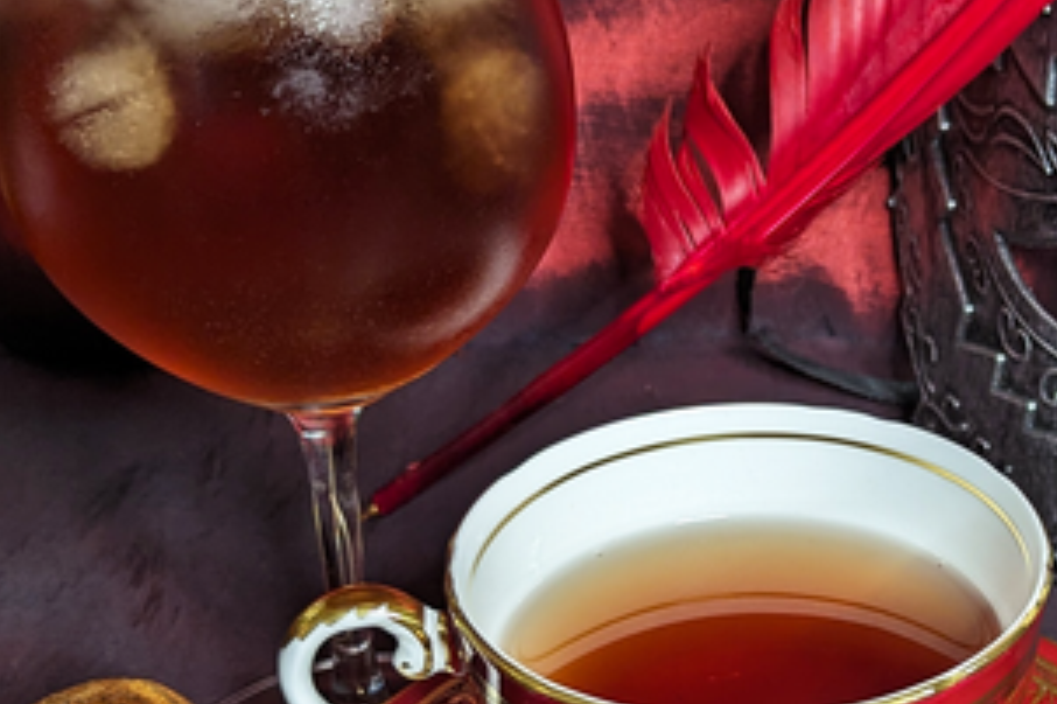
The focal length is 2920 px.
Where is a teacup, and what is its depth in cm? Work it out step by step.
Pixel: (722, 656)
Edge pixels: (288, 698), (1037, 628)
Apparent span = sqrt((1037 - 288)**2 + (698 - 628)**2) = 752 px
Physical span ~ 12.1 cm
Depth = focal length * physical span / apparent span = 2920 * 12.1 / 752 = 47.0 cm
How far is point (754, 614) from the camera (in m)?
0.484
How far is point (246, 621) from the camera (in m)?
0.568
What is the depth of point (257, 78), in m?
0.437
